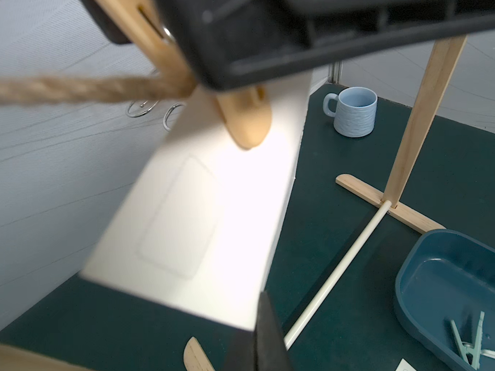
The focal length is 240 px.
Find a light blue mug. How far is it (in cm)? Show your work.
Location: (358, 124)
Edges: (324, 112), (375, 112)
Size in pixels = 375 - 324 = 51 px
Physical size ≈ 13.7 cm
Distance from the camera = focal length × physical size / size in pixels = 240 × 13.7 / 51 = 64.5 cm
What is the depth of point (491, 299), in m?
0.358
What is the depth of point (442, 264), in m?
0.399
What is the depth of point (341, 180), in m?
0.540
